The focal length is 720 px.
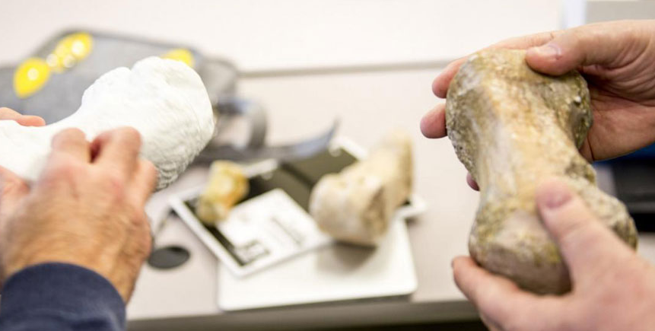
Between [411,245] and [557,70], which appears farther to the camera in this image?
[411,245]

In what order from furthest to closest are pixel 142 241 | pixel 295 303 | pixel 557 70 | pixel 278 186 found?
pixel 278 186, pixel 295 303, pixel 557 70, pixel 142 241

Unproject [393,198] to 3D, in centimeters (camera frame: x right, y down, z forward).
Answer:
(11, 5, 116)

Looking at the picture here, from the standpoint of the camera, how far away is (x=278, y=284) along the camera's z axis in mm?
1088

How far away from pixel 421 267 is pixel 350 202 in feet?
0.52

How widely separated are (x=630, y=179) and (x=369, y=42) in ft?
2.33

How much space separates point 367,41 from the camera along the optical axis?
66.4 inches

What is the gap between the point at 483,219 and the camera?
643mm

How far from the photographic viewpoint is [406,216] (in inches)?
47.5

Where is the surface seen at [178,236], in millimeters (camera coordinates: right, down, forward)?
(-251, 119, 1197)

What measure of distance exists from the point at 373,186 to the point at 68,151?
57cm

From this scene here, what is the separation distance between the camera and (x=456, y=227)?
1196 mm

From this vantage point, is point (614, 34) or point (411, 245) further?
point (411, 245)

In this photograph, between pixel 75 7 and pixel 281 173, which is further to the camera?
pixel 75 7

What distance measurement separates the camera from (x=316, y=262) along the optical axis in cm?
112

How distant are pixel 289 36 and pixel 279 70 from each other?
0.45 ft

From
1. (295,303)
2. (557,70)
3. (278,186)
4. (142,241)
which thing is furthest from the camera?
(278,186)

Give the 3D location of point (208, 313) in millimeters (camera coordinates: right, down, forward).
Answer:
(-177, 220, 1053)

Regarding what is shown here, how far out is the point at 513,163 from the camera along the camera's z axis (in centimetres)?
66

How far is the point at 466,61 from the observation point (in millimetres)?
742

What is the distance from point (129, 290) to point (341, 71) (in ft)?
3.56

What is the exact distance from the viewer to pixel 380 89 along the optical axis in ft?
5.07

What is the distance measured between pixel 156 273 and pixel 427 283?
1.39ft
